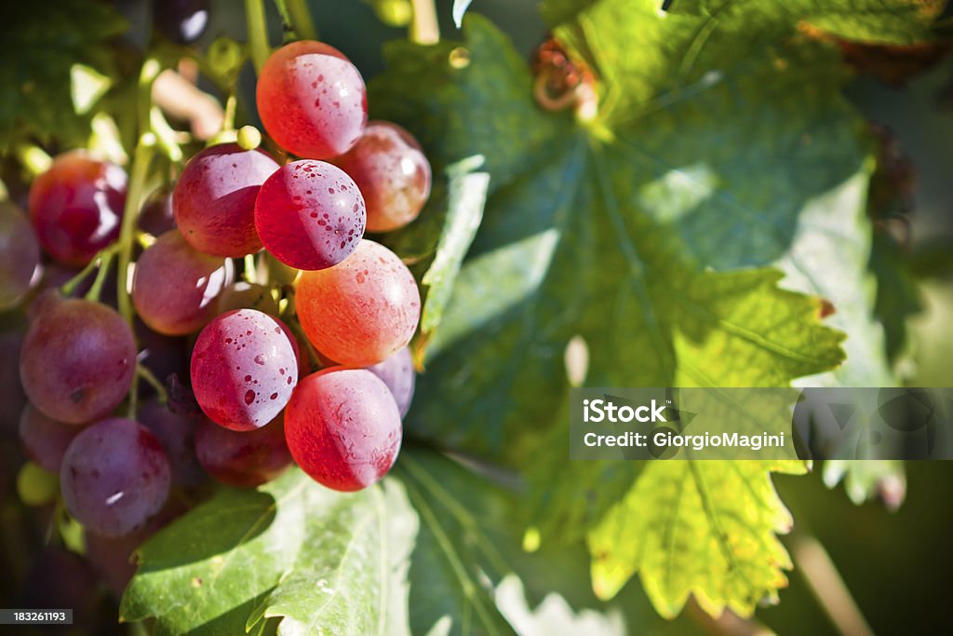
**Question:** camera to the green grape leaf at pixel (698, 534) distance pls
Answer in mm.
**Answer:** 218

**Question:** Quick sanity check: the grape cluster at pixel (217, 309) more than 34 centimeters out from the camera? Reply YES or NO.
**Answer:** NO

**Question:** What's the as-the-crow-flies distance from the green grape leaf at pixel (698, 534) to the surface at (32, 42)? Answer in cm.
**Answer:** 16.9

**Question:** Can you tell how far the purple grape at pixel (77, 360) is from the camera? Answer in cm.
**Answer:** 18.2

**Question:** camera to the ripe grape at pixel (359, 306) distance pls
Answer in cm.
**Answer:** 17.2

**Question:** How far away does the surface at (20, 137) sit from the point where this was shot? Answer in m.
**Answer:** 0.223

